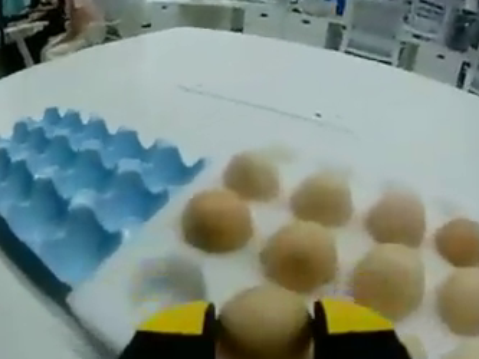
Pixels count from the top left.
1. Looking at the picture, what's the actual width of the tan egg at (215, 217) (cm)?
4.0
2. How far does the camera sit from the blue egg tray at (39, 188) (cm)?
17.5
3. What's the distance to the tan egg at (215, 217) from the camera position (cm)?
16.4
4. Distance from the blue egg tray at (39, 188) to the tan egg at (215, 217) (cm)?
13.7
